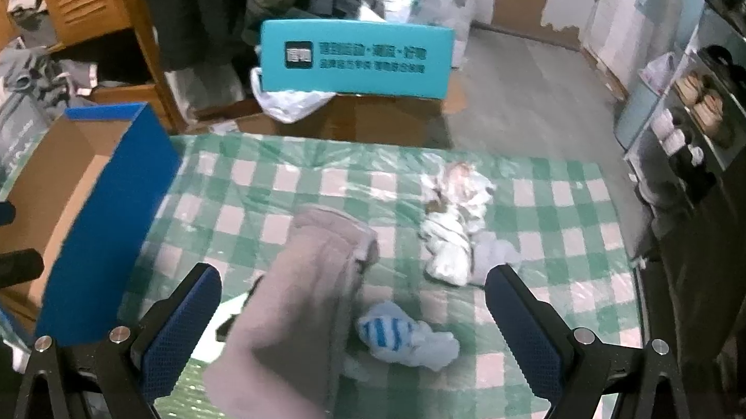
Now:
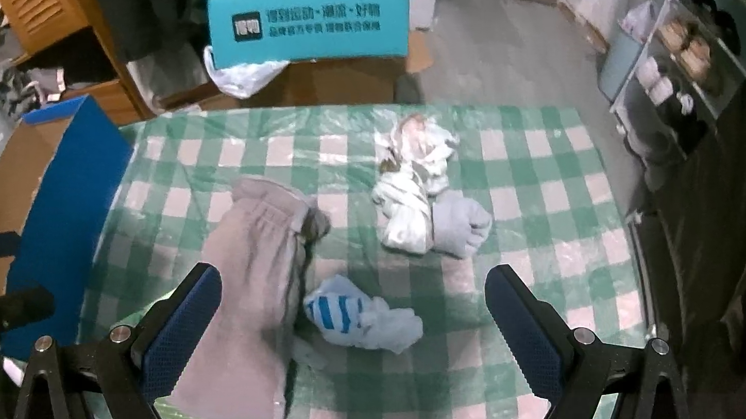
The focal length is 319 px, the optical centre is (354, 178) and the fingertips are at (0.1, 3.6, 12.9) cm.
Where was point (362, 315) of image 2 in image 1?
[411, 336]
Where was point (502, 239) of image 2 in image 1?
[527, 276]
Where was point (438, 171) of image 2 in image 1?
[478, 214]
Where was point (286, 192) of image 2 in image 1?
[351, 223]
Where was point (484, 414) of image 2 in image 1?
out of view
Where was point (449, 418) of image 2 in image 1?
out of view
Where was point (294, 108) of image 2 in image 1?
[349, 143]
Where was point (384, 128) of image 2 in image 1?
[431, 170]
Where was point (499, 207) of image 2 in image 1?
[526, 249]
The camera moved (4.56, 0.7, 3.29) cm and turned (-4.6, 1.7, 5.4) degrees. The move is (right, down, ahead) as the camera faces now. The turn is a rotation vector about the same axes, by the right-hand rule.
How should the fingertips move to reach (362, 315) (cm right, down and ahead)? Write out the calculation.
Match in image 1: (411, 336)
Lens distortion: too large to triangulate
Estimated depth: about 21.7 cm
Right of the camera: about 0.6 cm
Down from the camera: about 10.0 cm
Offset = (right, down, depth) - fingertips = (0.6, 10.0, 21.7) - (0.1, 3.6, 12.9) = (0.5, 6.4, 8.8) cm
Is that point where the fingertips would close? no
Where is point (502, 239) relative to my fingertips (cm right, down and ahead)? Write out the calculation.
Match in image 1: (527, 276)
Lens distortion: too large to triangulate
Estimated depth: about 28.2 cm
Right of the camera: about 14.4 cm
Down from the camera: about 5.9 cm
Offset = (right, down, depth) - fingertips = (14.4, 5.9, 28.2) - (0.1, 3.6, 12.9) = (14.3, 2.3, 15.3) cm
Is that point where the fingertips would close? no
